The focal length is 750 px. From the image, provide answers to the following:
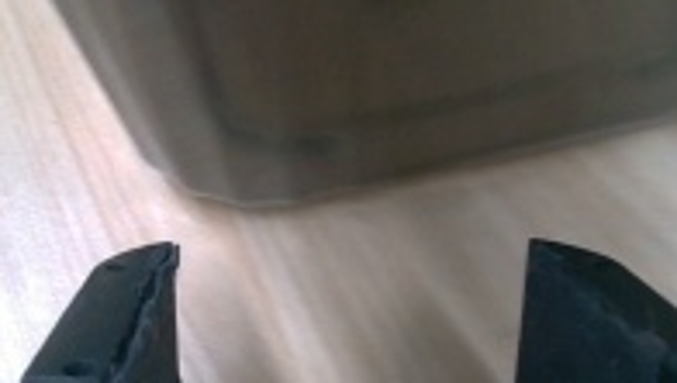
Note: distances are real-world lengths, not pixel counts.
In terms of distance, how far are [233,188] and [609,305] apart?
7.4cm

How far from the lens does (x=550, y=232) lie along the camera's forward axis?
0.133 metres

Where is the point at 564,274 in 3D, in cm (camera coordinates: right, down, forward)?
(2.5, 0.9, 8.4)

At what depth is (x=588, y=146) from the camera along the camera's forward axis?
14.4 centimetres

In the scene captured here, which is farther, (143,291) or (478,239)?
(478,239)

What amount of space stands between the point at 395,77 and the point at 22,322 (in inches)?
2.90

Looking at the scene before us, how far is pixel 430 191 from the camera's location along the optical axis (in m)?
0.138

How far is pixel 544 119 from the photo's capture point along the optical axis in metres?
0.138

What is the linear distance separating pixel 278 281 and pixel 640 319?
0.216 ft

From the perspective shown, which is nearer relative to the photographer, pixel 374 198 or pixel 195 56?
pixel 195 56

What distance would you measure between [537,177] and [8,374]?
0.098 m

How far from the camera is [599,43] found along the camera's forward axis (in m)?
0.127

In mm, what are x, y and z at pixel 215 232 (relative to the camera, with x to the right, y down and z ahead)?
(-22, 7, 132)

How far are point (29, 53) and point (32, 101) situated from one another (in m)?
0.015

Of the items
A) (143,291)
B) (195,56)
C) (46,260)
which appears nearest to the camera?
(143,291)

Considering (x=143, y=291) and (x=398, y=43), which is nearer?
(x=143, y=291)

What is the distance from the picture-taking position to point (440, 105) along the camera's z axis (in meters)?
0.128

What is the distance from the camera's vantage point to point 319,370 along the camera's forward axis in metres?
0.118

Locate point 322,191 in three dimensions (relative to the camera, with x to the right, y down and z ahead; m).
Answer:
(-0.003, 0.000, 0.137)

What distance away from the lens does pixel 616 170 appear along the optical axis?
141mm

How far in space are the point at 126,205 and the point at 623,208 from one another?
8.9 cm

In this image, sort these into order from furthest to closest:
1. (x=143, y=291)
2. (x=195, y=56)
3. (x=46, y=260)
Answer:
(x=46, y=260), (x=195, y=56), (x=143, y=291)

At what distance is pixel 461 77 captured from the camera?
0.125m
